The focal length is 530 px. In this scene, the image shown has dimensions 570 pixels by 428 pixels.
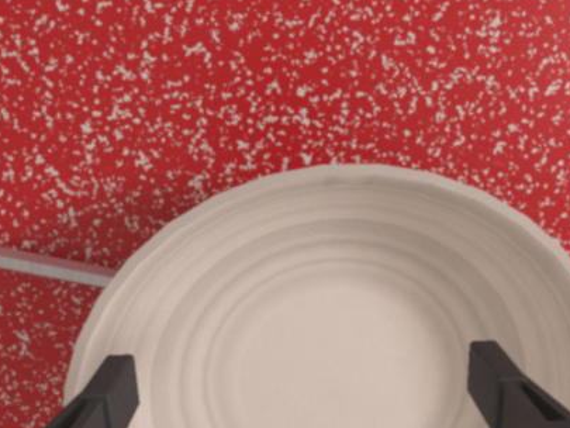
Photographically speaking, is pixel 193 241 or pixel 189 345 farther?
pixel 189 345

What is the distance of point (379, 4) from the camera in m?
0.173

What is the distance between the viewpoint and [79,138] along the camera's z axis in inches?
7.20

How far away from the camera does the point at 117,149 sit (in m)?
0.184

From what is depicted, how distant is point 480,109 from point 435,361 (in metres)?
0.093

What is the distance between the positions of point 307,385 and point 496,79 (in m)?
0.128

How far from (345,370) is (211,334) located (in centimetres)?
5.2

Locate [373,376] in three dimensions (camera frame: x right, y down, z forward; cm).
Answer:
(3.3, 6.1, 19.8)

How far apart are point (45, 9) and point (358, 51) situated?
100mm

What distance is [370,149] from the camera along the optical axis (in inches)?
7.22

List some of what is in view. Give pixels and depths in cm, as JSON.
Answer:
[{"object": "bowl", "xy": [339, 345], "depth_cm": 19.5}]

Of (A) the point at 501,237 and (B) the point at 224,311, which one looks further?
(B) the point at 224,311

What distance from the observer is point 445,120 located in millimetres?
181

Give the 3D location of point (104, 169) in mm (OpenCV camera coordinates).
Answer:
(-61, -15, 185)

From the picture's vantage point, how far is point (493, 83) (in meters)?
0.179

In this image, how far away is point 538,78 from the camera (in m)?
0.178

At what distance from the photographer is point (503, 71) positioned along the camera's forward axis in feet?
0.583
